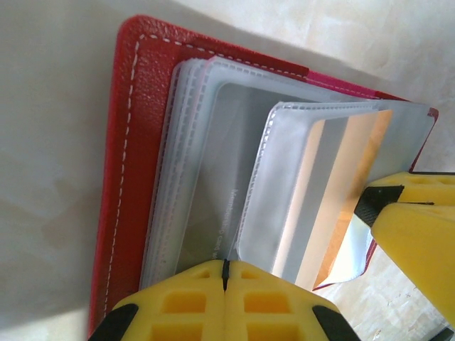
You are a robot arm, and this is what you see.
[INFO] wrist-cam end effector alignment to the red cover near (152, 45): left: 0.016 metres, then up: 0.070 metres
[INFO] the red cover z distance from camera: 0.060 metres
